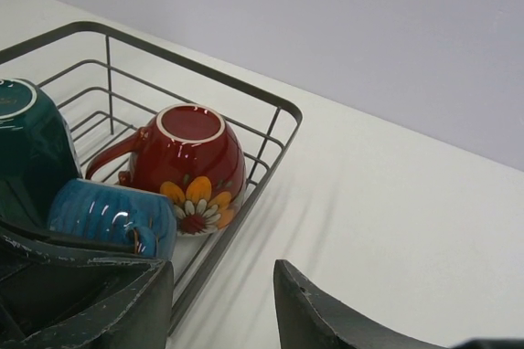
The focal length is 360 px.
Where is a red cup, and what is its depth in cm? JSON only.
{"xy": [187, 157], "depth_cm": 27.9}
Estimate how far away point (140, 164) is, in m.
0.29
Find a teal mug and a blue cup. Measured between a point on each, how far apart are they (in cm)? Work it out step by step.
Teal mug: pixel (9, 150), depth ≈ 22.1 cm
Blue cup: pixel (92, 211), depth ≈ 21.8 cm
Gap in the image plane ≈ 6.6 cm
Depth gap = 22.1 - 21.8 = 0.3 cm
Distance = √(gap in the image plane² + depth gap²) = √(6.6² + 0.3²) = 6.6 cm
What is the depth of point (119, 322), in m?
0.08
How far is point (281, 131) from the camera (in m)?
0.49
